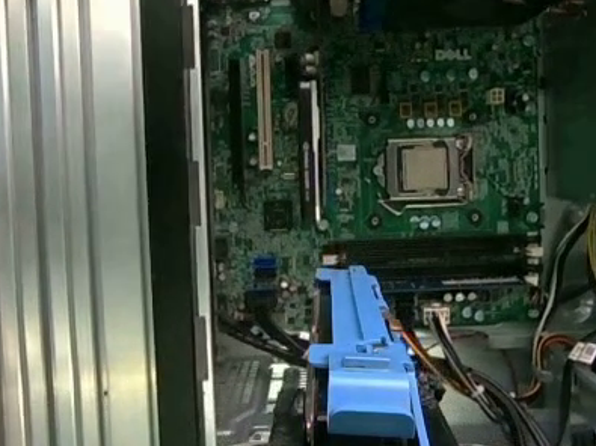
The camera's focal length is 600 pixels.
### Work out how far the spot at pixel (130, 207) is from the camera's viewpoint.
approximately 46.0cm

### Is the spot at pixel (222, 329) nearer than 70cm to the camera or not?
yes

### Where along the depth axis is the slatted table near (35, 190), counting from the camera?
approximately 46.2cm

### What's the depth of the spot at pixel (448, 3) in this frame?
approximately 31.8cm

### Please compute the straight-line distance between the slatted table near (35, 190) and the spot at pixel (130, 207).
approximately 7.5cm

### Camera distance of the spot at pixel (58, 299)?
approximately 47.1cm

